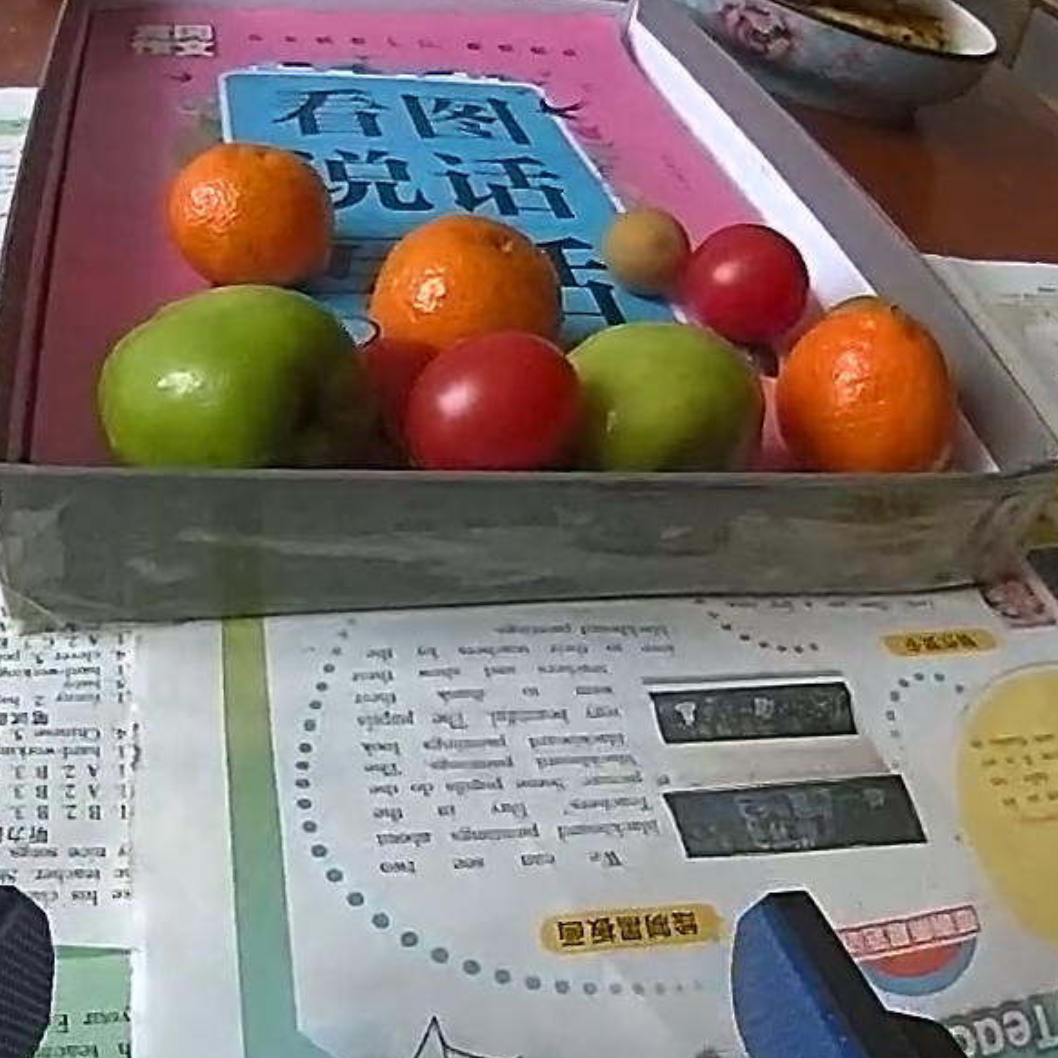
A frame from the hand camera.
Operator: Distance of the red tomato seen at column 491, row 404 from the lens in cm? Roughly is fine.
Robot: Looks like 19 centimetres.
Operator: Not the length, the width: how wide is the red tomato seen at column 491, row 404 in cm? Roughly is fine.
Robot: Close to 3 centimetres.
